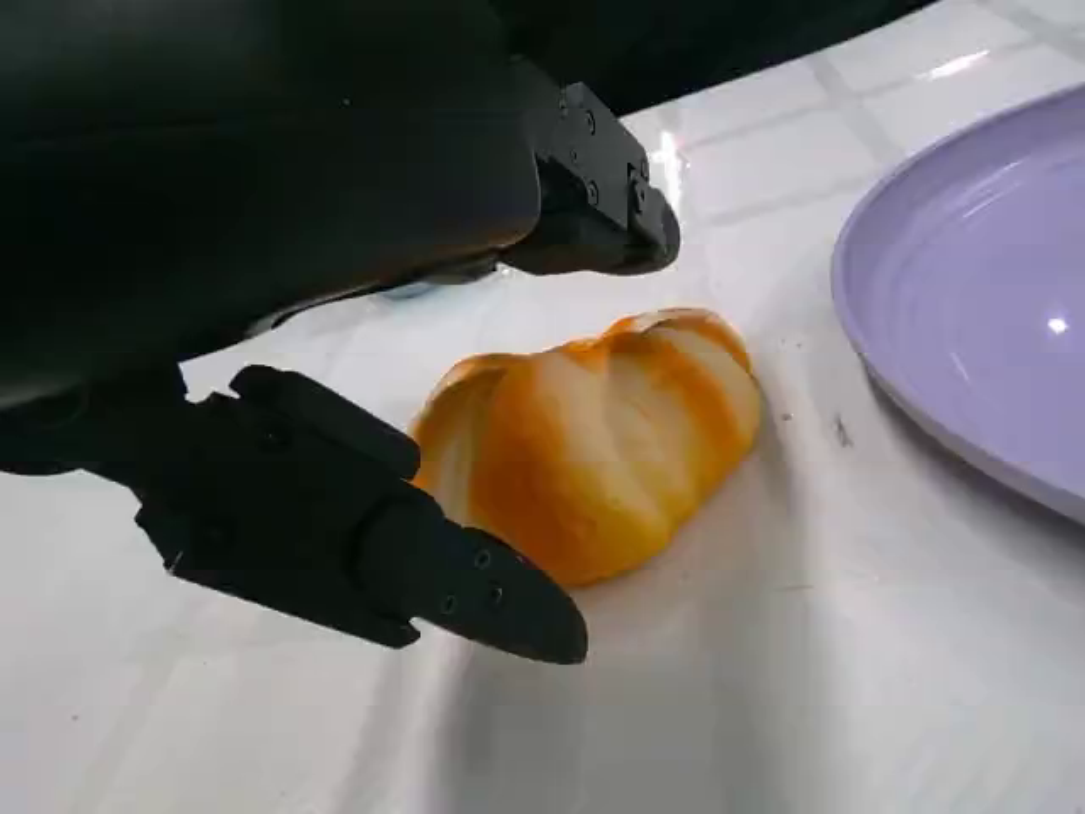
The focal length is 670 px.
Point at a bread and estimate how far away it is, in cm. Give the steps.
Position in the image: (585, 450)
Edges: (564, 344), (621, 575)
Size in pixels = √((621 - 564)² + (575 - 344)²) = 238 px
Real size ≈ 5.9 cm
Depth = focal length × real size / size in pixels = 670 × 5.9 / 238 = 16.6 cm
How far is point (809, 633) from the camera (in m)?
0.15
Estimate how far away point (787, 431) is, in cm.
19.6
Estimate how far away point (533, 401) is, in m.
0.15
